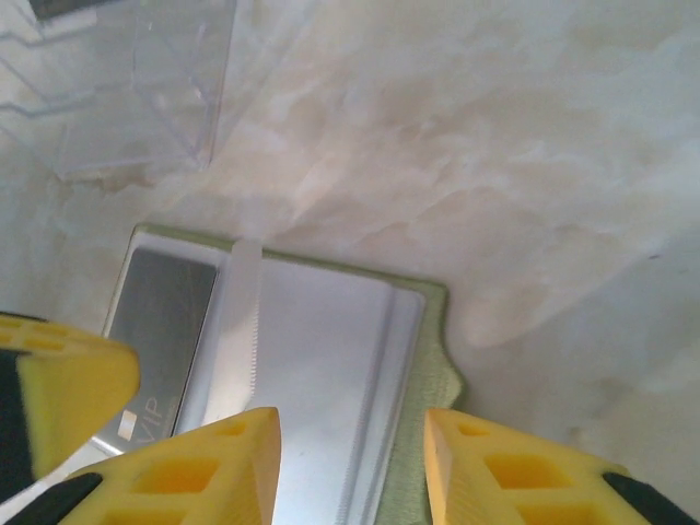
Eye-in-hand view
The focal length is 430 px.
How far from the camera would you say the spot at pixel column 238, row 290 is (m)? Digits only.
0.19

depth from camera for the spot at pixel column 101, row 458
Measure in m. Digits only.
0.20

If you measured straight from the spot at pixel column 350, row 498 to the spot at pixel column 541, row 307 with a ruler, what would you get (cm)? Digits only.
9

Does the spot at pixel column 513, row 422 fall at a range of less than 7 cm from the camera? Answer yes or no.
No.

